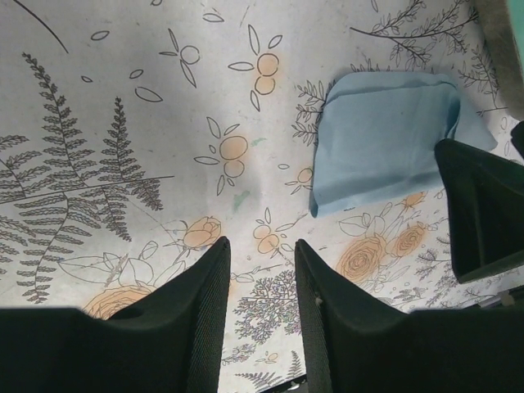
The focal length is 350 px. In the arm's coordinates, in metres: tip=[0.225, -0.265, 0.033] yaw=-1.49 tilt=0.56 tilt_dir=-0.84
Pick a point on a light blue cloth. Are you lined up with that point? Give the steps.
Light blue cloth: at (393, 110)
Spot straight below the gripper: (238, 212)
Gap right in the image ~ 0.085 m
Gap up in the image ~ 0.040 m
Image right, in the arm's axes = (cos(yaw), sin(yaw)) = (cos(-1.49), sin(-1.49)) = (0.081, -0.997)
Image up, in the arm's axes = (-sin(yaw), cos(yaw)) = (0.997, 0.081)
Move = gap right * image right + gap up * image up = 0.085 * (0.081, -0.997) + 0.040 * (0.997, 0.081) = (0.047, -0.082) m
New position = tip + move = (0.225, -0.265) + (0.047, -0.082) = (0.272, -0.347) m
Distance to move = sqrt(0.047**2 + (-0.082)**2) = 0.095 m
Lined up (within 0.02 m)? 0.095 >= 0.02, so no
